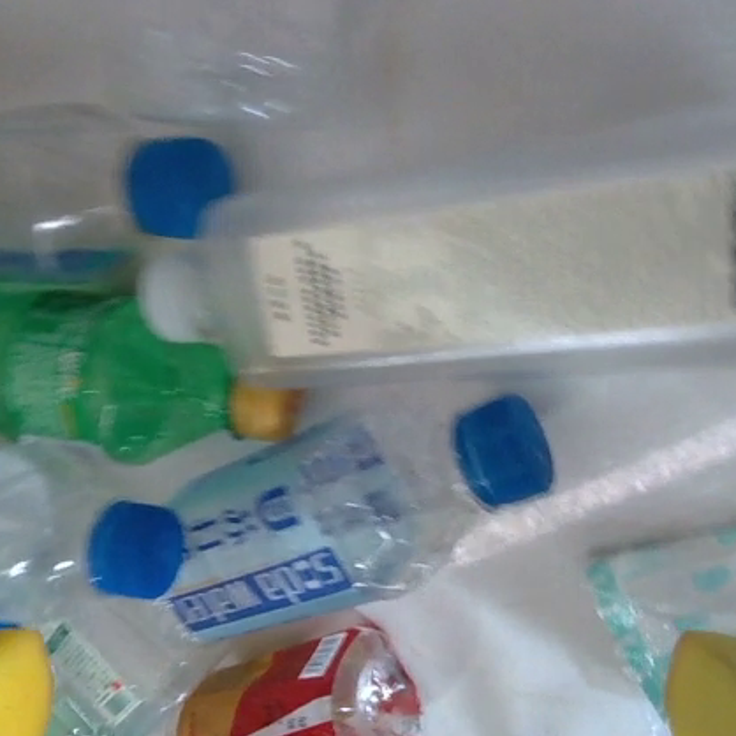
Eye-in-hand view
> To stop the green bottle near column 4, row 374 from being pushed sideways into the red-orange labelled bottle near column 303, row 722, which side of the green bottle near column 4, row 374 should a stopper go on, right or left, as the camera sees it?
(A) left
(B) right
(B)
> If the red-orange labelled bottle near column 303, row 722 and the green bottle near column 4, row 374 were packed into a tray keeping their left-to-right order from the photo, which end would the red-orange labelled bottle near column 303, row 722 go in, left or right?
(A) left
(B) right
(B)
